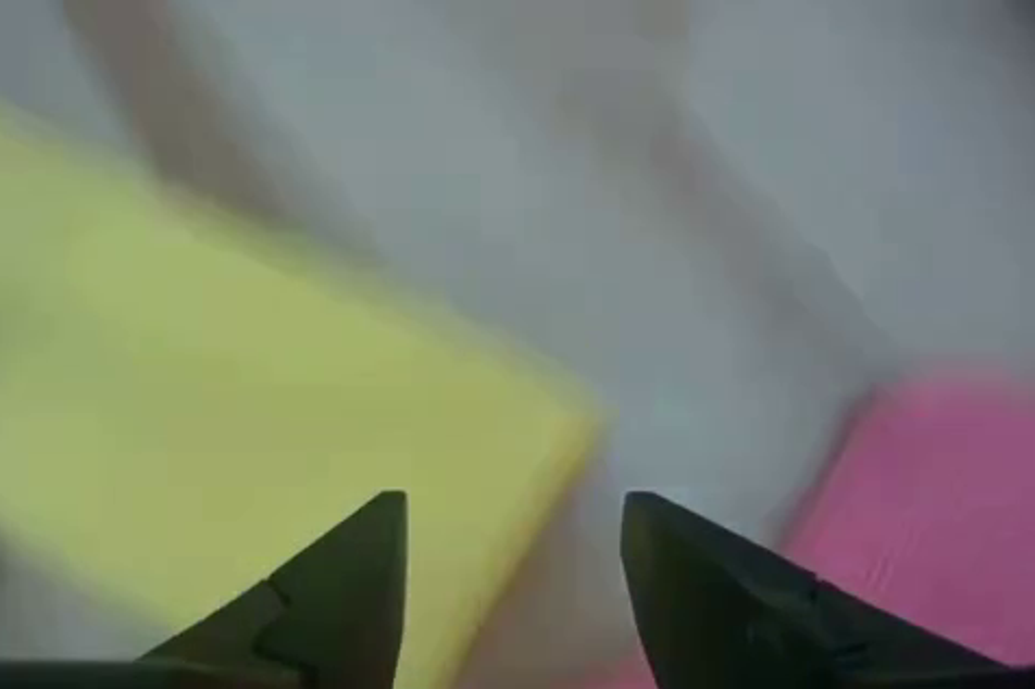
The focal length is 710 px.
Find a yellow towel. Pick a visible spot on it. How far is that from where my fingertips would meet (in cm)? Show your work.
Where the fingertips would meet: pixel (514, 515), depth: about 10.9 cm
Yellow towel: pixel (144, 387), depth: about 21.0 cm
Ahead = object depth - fingertip depth = 21.0 - 10.9 = 10.1 cm
Right of the fingertips: about -10.0 cm
Down from the fingertips: about -2.1 cm
Distance = sqrt(ahead^2 + right^2 + down^2) = sqrt(10.1^2 + (-10.0)^2 + (-2.1)^2) = 14.4 cm
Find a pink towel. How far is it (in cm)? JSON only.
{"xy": [970, 522], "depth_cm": 15.6}
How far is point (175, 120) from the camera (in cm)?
22.6
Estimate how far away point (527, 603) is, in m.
0.181
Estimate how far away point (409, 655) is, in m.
0.183
